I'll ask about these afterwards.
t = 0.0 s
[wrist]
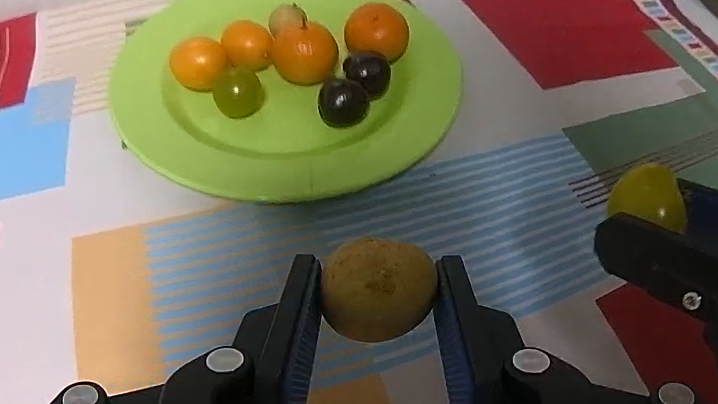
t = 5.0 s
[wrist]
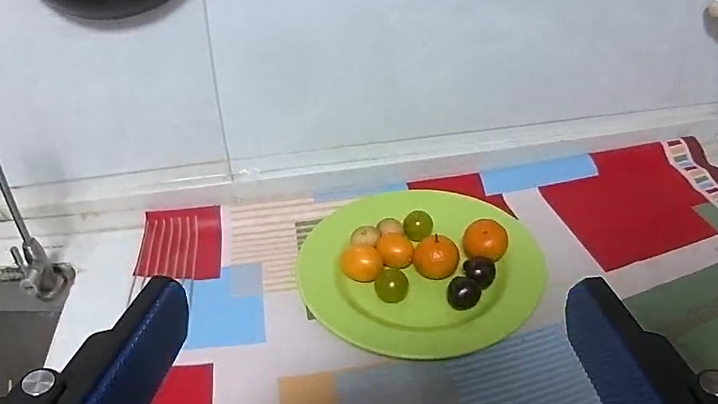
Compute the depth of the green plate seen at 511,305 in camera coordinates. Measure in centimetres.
Relative to the camera, the green plate seen at 511,305 sits at a depth of 37.5 centimeters.
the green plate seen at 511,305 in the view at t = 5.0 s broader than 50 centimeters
No.
